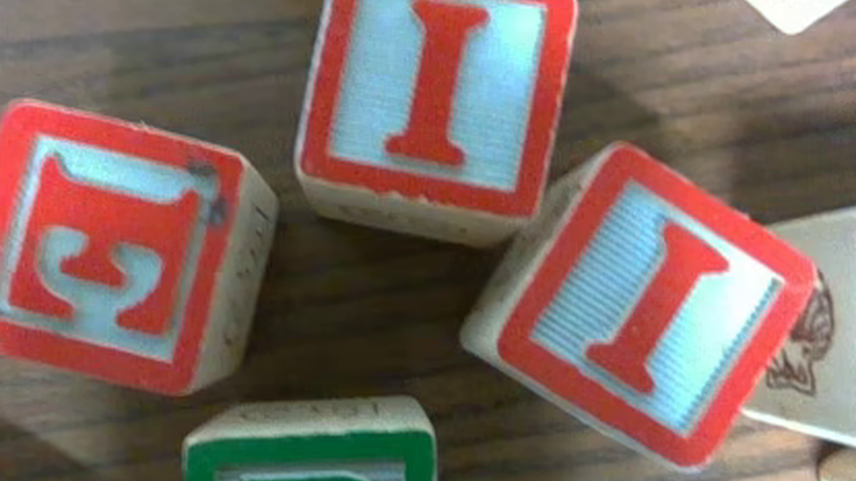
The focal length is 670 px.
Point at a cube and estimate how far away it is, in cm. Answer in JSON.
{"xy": [634, 314], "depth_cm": 7.9}
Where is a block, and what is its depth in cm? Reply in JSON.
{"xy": [126, 213], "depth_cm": 7.8}
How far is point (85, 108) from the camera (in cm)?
10.9
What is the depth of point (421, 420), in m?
0.08
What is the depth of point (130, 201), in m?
0.08
